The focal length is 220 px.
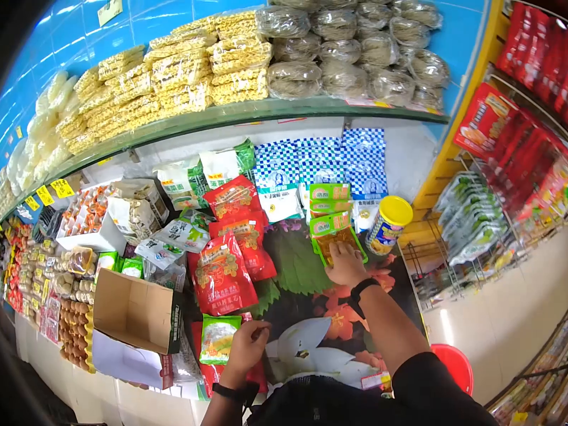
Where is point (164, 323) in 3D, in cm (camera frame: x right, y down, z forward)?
(-35.8, 31.3, 50.4)

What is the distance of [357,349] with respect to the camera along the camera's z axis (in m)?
0.501

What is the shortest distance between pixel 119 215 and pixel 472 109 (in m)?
1.068

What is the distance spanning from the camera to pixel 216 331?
0.526 metres

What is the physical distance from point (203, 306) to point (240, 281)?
0.473 feet

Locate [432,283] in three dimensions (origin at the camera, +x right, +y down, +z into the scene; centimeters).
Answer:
(47.0, 23.1, 55.5)

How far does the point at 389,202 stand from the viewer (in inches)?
21.70

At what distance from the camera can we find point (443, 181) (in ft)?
1.612

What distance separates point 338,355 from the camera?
1.610 ft

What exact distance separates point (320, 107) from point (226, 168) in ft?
1.493

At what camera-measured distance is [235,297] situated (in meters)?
0.578

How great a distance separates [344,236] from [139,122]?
684mm

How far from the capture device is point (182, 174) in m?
0.720

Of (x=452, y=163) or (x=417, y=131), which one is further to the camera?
(x=417, y=131)

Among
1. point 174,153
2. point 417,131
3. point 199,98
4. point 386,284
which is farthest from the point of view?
point 174,153

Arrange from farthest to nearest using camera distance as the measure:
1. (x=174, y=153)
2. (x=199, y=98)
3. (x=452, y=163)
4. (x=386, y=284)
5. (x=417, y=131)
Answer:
(x=174, y=153) → (x=386, y=284) → (x=417, y=131) → (x=452, y=163) → (x=199, y=98)

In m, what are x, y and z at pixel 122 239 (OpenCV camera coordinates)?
(-0.662, 0.103, 0.700)

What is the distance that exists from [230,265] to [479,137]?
2.397 ft

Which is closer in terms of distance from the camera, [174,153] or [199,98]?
[199,98]

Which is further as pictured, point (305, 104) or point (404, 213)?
point (404, 213)

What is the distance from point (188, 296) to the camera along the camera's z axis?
1.996 ft

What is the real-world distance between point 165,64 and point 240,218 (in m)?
0.550

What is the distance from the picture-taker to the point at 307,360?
0.490m
